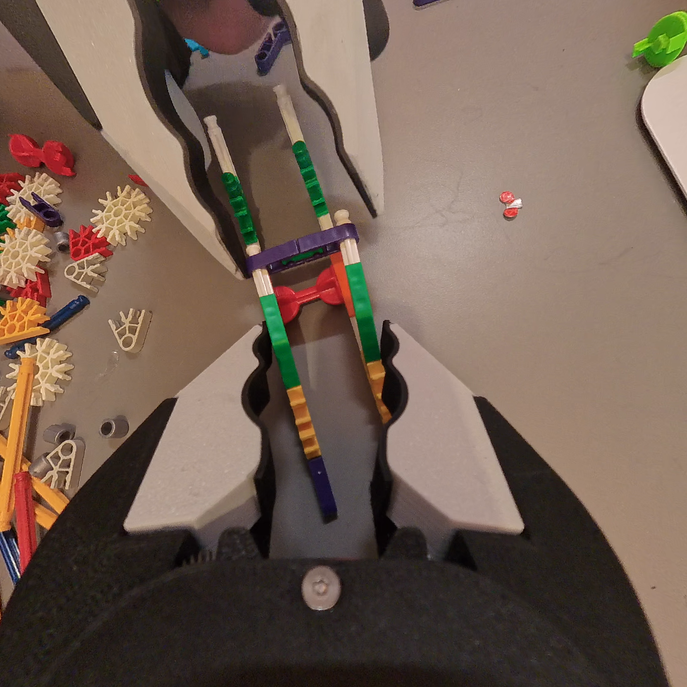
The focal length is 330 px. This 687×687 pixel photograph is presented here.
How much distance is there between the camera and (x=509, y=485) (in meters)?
0.070

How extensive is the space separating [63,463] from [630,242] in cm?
28.6

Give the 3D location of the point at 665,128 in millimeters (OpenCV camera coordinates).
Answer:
(144, -95, 163)

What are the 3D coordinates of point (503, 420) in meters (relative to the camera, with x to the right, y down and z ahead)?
(0.040, 0.020, 0.086)

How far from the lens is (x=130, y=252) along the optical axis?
194 mm

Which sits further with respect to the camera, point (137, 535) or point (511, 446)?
point (511, 446)

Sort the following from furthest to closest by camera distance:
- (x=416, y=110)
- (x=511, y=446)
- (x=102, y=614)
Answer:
(x=416, y=110)
(x=511, y=446)
(x=102, y=614)

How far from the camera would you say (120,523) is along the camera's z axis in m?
0.057

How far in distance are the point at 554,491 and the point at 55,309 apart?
0.826ft

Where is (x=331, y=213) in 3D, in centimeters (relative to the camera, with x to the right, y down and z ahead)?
(-0.7, -6.8, 18.1)

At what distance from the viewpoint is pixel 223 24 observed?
0.137 metres

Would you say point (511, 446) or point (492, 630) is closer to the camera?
point (492, 630)

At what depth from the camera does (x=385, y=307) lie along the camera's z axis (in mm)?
163

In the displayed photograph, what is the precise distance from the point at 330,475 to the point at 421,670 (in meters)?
0.107

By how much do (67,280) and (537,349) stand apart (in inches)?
10.15

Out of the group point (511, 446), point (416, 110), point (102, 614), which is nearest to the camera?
point (102, 614)

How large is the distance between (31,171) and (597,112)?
0.344m

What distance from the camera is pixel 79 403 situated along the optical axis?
17.1 centimetres

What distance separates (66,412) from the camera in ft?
0.559

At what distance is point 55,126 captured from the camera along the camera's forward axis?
0.233 meters

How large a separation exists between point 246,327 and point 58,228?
6.01 inches

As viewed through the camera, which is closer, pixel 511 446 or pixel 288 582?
pixel 288 582

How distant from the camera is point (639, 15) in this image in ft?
0.611
